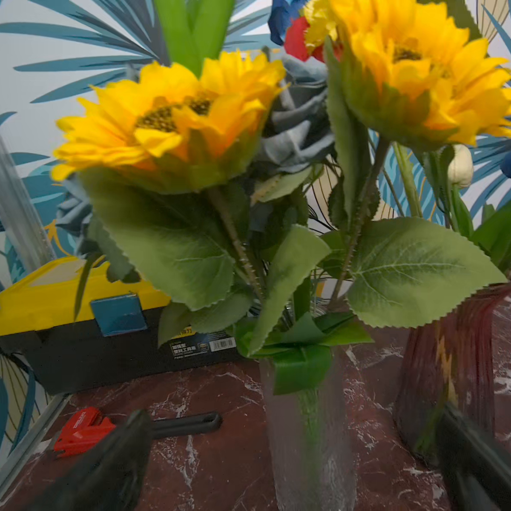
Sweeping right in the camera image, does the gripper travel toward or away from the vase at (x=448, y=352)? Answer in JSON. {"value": "toward"}
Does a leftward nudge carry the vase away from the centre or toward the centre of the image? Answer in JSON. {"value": "toward the centre"}
